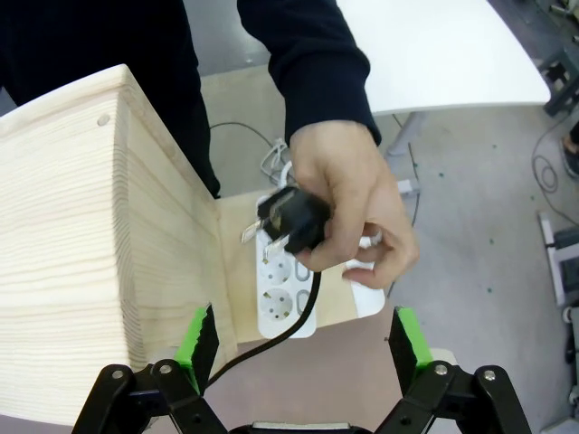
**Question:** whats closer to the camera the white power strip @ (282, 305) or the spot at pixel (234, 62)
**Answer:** the white power strip @ (282, 305)

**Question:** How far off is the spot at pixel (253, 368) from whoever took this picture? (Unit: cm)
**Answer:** 44.2 cm

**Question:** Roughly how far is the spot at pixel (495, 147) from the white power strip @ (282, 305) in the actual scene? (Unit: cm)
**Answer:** 172.0 cm

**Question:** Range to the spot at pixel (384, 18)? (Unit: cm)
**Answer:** 63.2 cm

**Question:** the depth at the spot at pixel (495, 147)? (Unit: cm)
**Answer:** 154.2 cm

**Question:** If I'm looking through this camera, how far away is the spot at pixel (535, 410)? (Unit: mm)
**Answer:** 1182 mm

